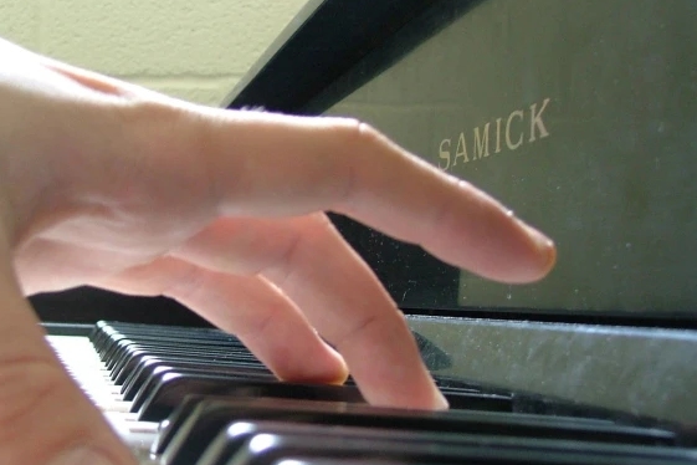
- the black key at (x=227, y=410) depth value: 26.1 cm
- the black key at (x=227, y=410) end-to-end length: 9.3 cm
